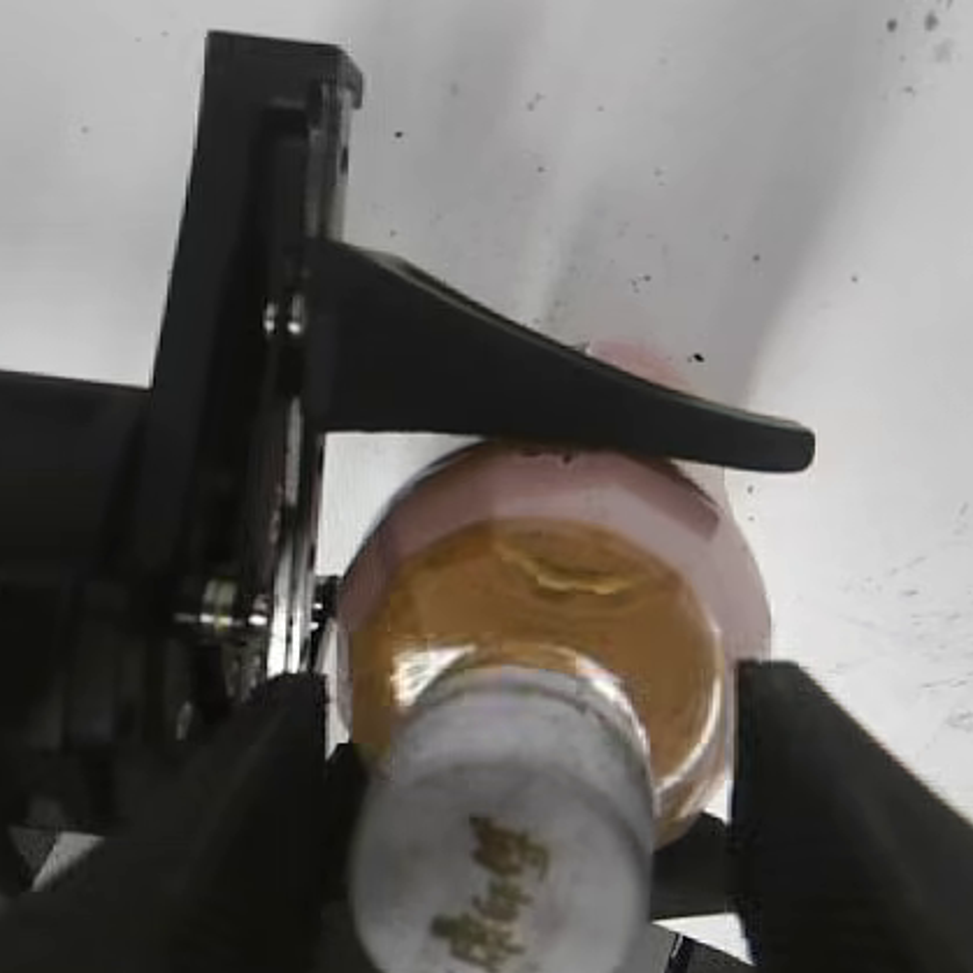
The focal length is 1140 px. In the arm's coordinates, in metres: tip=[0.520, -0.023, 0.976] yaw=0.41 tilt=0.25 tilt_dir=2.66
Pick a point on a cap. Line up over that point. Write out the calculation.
Cap: pixel (498, 874)
Where the gripper would land: (532, 753)
Gap right in the image ≈ 0.001 m
Gap up in the image ≈ 0.003 m
Image right, in the arm's axes = (cos(yaw), sin(yaw)) = (cos(0.41), sin(0.41)) = (0.917, 0.399)
Image up, in the arm's axes = (-sin(yaw), cos(yaw)) = (-0.399, 0.917)
Move = gap right · image right + gap up · image up = 0.001 · (0.917, 0.399) + 0.003 · (-0.399, 0.917) = (0.000, 0.003) m
Target = tip + move = (0.520, -0.023) + (0.000, 0.003) = (0.520, -0.020) m
Distance to move = √(0.000² + 0.003²) = 0.003 m
Lined up before the move (within 0.02 m)? 0.003 < 0.02, so yes
